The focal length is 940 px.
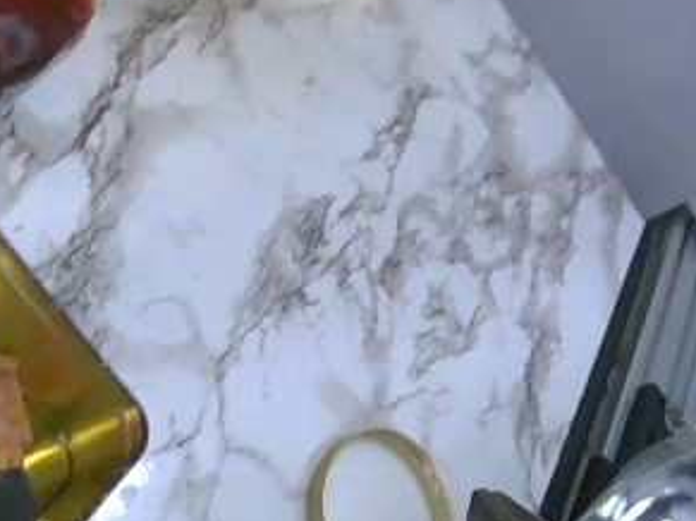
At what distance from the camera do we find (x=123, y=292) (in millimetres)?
369

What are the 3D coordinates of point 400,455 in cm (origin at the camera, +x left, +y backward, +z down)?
(-2.5, -44.9, 9.5)

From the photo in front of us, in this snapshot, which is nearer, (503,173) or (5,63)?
(5,63)

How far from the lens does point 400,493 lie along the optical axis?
0.440 m

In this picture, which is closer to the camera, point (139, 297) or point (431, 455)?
point (139, 297)

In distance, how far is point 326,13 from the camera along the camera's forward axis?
21.44 inches

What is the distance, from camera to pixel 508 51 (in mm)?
692

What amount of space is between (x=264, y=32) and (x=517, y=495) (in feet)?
0.920

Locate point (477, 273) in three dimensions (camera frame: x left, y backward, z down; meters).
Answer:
(-0.075, -0.558, 0.009)

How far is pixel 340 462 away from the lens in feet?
1.375

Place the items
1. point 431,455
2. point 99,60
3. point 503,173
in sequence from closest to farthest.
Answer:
point 99,60
point 431,455
point 503,173

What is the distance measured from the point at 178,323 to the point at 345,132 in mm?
176

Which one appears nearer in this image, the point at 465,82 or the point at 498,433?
the point at 498,433

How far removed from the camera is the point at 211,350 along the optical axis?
1.281ft

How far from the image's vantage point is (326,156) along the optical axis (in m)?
0.496

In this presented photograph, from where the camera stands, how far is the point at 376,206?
0.512m

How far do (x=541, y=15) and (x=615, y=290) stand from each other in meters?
0.222

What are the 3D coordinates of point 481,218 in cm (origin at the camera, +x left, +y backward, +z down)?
(-8.1, -58.5, -2.4)

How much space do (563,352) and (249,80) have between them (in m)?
0.264

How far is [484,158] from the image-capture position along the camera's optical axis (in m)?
0.612

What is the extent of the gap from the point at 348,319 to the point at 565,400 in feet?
0.610

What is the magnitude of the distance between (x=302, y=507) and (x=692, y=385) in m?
0.419

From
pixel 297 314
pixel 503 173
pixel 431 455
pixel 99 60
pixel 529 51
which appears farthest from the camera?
pixel 529 51
